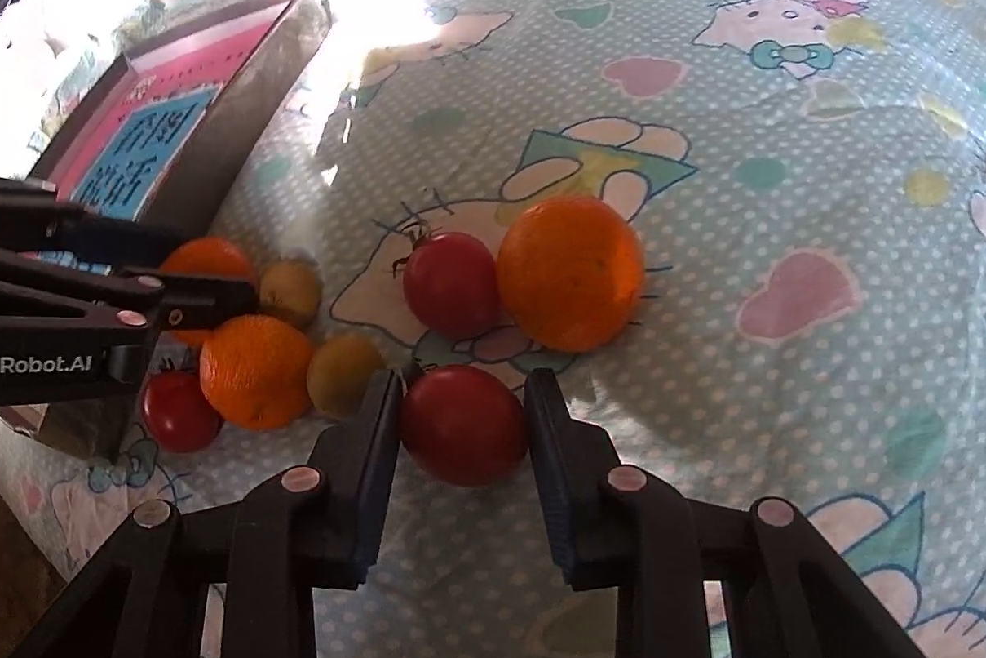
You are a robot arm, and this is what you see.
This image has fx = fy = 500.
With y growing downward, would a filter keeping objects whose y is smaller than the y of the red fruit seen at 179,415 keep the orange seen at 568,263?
yes

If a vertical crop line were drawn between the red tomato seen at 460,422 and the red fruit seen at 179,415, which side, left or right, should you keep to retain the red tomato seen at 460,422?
right

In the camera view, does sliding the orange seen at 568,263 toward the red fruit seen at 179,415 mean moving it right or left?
left

